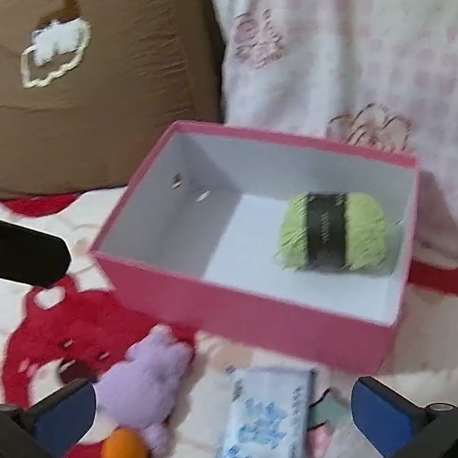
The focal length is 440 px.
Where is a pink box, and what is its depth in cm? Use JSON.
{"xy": [187, 245], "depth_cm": 50.4}
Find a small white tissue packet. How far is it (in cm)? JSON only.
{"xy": [261, 454], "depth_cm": 36.0}
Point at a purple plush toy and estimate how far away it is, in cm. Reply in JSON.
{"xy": [137, 390], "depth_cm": 39.7}
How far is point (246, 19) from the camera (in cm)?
39.0
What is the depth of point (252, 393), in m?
0.40
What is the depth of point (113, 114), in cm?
48.9
